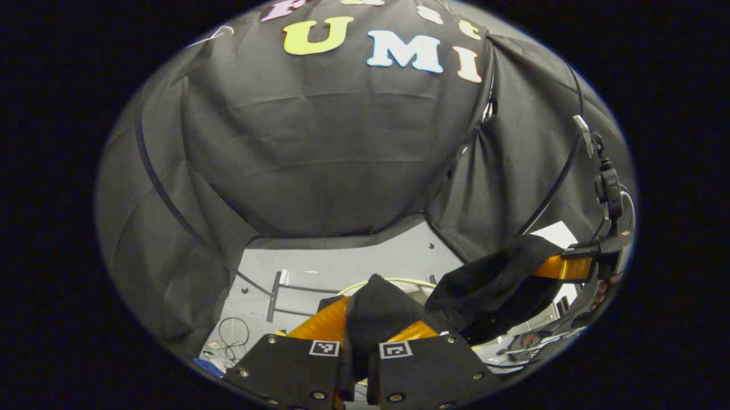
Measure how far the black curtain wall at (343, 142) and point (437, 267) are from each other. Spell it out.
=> Fifty-two centimetres
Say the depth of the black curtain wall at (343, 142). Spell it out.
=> Forty-five centimetres
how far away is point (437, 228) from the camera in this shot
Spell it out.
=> Sixty-four centimetres
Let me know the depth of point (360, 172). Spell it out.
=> Fifty-two centimetres
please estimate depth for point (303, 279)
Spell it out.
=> Fifty centimetres
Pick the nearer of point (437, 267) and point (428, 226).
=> Point (437, 267)
